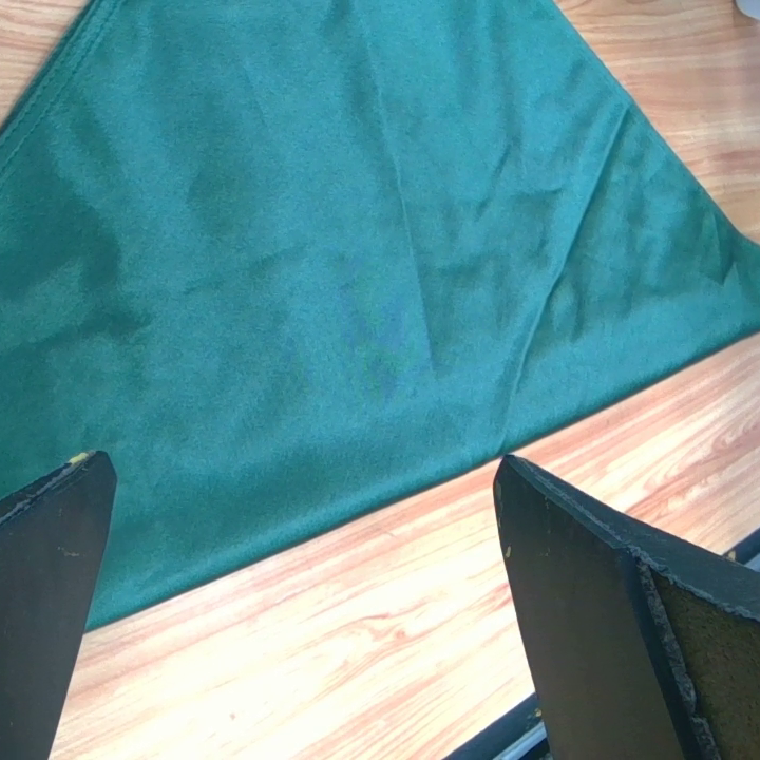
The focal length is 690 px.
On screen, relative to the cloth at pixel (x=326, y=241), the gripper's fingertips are lower.
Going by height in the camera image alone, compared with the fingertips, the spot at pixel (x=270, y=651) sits lower.
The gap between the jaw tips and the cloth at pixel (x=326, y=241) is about 16cm.
